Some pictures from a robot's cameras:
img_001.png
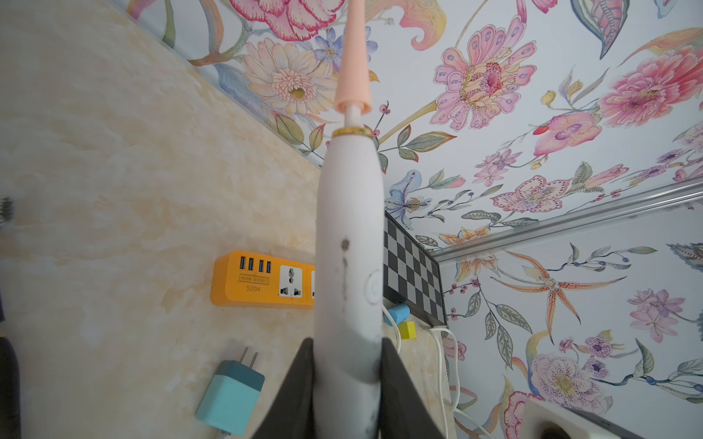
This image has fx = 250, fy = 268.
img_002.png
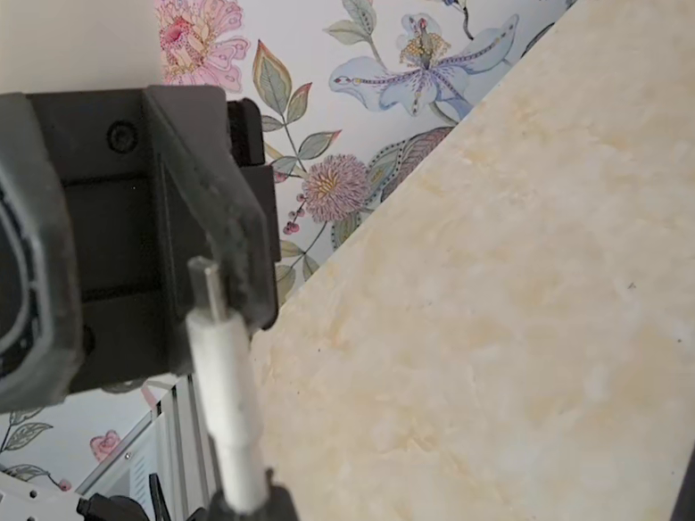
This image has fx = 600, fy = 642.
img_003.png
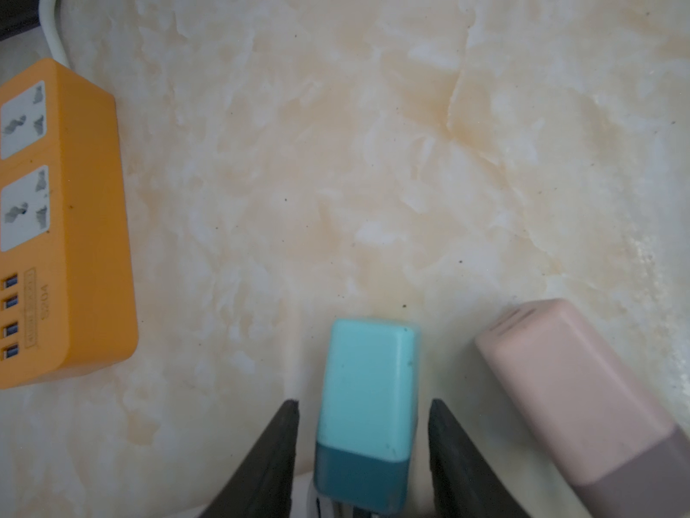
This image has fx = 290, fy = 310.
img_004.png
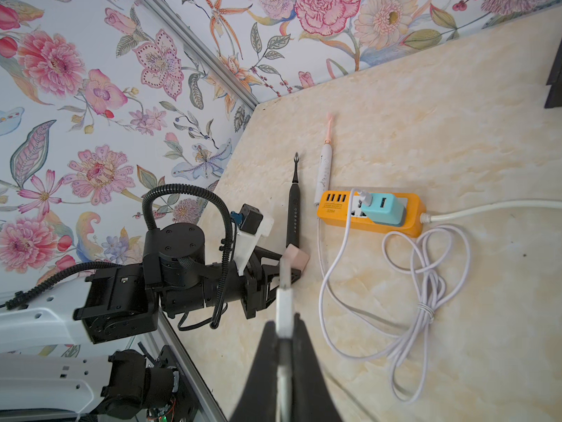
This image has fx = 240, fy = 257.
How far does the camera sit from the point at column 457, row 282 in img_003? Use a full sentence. As far as I can tell, the point at column 457, row 282 in img_003 is 113 mm from the camera.
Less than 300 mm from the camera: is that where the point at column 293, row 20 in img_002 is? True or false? False.
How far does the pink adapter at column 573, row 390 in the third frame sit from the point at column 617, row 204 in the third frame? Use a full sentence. The point at column 617, row 204 in the third frame and the pink adapter at column 573, row 390 in the third frame sit about 75 mm from each other.
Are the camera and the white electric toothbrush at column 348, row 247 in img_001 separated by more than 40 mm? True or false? True.
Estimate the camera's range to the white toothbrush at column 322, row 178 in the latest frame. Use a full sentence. The distance between the lens and the white toothbrush at column 322, row 178 in the latest frame is 449 mm.
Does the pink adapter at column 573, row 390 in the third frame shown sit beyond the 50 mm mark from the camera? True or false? True.
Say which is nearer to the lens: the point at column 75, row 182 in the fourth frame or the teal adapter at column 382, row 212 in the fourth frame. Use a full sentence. Looking at the point at column 75, row 182 in the fourth frame and the teal adapter at column 382, row 212 in the fourth frame, the camera sits closer to the teal adapter at column 382, row 212 in the fourth frame.
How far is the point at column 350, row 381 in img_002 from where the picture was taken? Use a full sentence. The camera is separated from the point at column 350, row 381 in img_002 by 583 mm.
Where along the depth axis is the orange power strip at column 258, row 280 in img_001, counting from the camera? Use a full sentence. The camera sees the orange power strip at column 258, row 280 in img_001 at a depth of 262 mm.
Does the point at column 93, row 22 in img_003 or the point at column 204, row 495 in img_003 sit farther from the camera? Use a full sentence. Checking the point at column 93, row 22 in img_003 against the point at column 204, row 495 in img_003, the farther from the camera turns out to be the point at column 93, row 22 in img_003.
